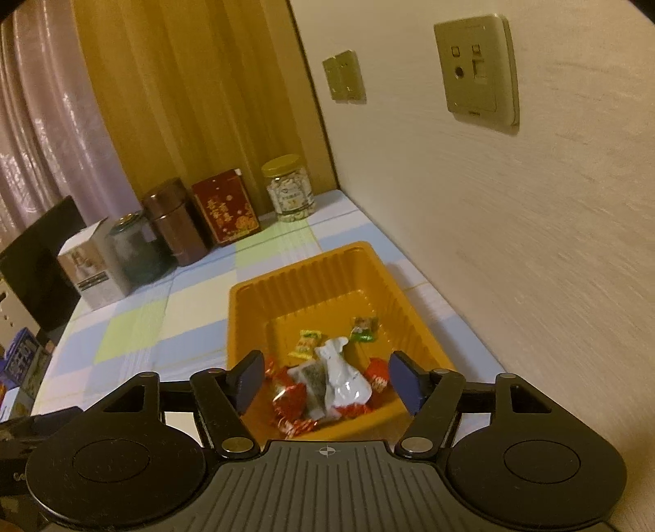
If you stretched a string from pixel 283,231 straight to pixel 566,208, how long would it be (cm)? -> The vector from pixel 283,231 to pixel 566,208 has a length of 58.6 centimetres.
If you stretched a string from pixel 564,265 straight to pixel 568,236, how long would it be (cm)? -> The vector from pixel 564,265 to pixel 568,236 has a length of 2.4 centimetres.
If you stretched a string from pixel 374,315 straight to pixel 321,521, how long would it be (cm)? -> The vector from pixel 374,315 to pixel 321,521 has a length of 37.9 centimetres.
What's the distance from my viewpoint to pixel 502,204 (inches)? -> From the lens, pixel 502,204 is about 8.6 inches away.
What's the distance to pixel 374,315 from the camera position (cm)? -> The z-distance from the camera to pixel 374,315 is 41.1 centimetres.
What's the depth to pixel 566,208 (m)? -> The depth of pixel 566,208 is 0.152 metres.
